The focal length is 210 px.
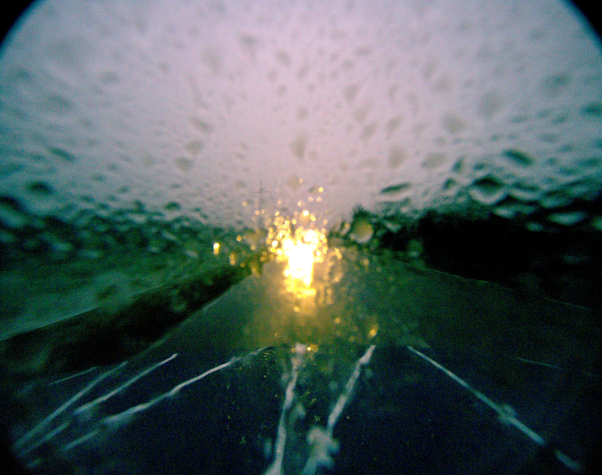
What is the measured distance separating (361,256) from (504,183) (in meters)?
9.80

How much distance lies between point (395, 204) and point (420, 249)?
1189 centimetres

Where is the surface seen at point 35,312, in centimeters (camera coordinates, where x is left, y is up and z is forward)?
(1737, -470, 1375)

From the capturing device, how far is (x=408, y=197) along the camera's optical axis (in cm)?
3018

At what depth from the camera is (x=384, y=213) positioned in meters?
33.1

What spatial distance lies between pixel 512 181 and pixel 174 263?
46421 mm

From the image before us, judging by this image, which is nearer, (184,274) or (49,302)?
(49,302)

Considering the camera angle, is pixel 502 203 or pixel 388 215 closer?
pixel 502 203

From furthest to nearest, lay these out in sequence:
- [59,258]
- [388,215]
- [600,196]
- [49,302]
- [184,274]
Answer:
[59,258] → [388,215] → [184,274] → [49,302] → [600,196]

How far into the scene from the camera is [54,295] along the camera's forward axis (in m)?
18.0

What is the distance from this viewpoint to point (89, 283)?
22456mm

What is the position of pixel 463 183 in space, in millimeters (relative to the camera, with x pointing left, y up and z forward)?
(-11807, 4153, 15498)

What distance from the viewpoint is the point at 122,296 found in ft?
55.6

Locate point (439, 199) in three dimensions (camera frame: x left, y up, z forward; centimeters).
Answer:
(-1229, 367, 1899)

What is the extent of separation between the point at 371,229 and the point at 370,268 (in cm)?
3163

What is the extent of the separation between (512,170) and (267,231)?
50085 millimetres

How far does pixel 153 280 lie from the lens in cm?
2340

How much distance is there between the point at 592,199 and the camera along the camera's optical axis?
8799mm

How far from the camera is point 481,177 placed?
519 inches

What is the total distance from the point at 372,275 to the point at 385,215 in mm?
26402

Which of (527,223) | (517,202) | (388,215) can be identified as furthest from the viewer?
(388,215)

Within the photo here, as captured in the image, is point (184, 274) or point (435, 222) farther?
point (184, 274)

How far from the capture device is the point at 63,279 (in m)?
25.8
